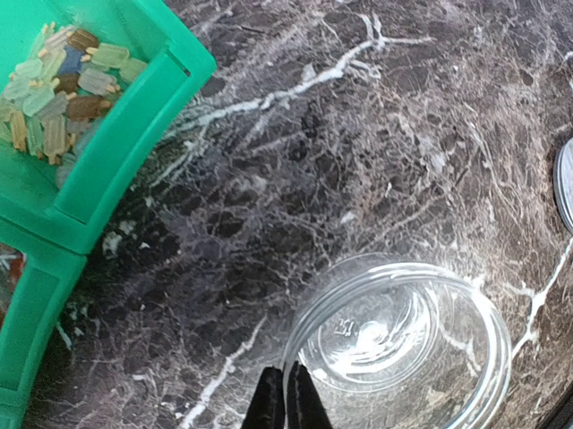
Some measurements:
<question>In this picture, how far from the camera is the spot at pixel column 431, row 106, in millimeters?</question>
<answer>173</answer>
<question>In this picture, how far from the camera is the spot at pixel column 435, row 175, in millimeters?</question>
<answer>169</answer>
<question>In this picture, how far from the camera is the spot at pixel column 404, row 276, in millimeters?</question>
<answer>162</answer>
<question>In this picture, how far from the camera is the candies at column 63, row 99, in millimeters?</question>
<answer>161</answer>
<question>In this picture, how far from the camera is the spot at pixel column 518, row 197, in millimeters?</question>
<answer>169</answer>
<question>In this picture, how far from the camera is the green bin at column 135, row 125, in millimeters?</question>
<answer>131</answer>
